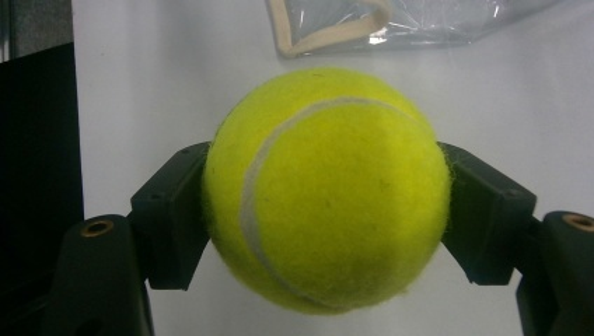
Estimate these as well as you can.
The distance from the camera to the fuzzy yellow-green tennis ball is 6.7 cm.
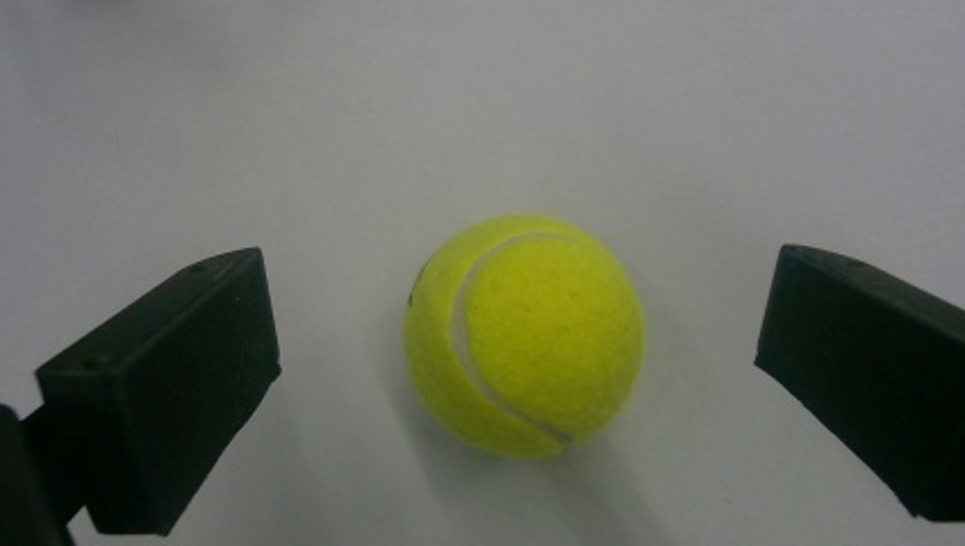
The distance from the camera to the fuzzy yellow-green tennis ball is 11.1 cm.
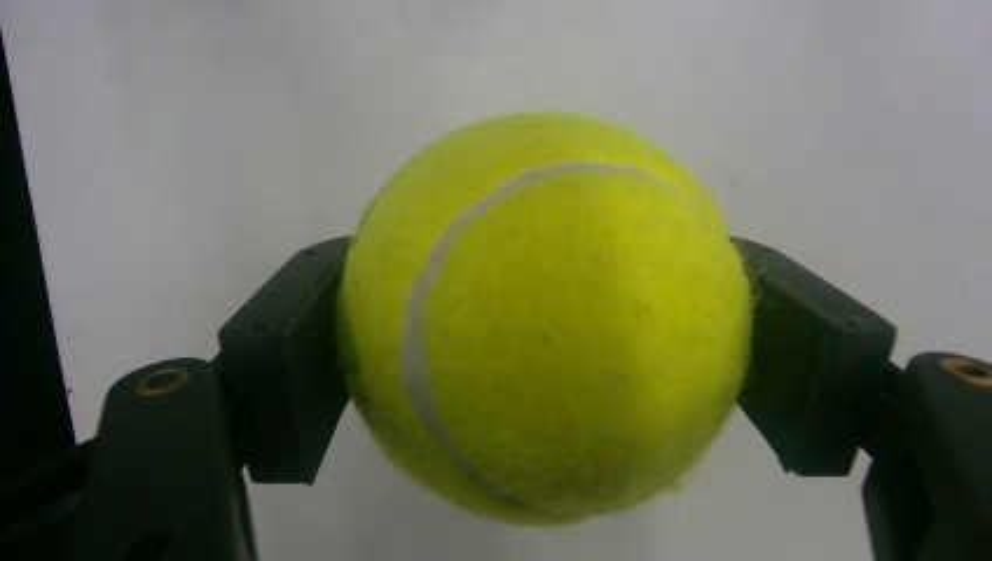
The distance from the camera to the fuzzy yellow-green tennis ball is 6.6 cm.
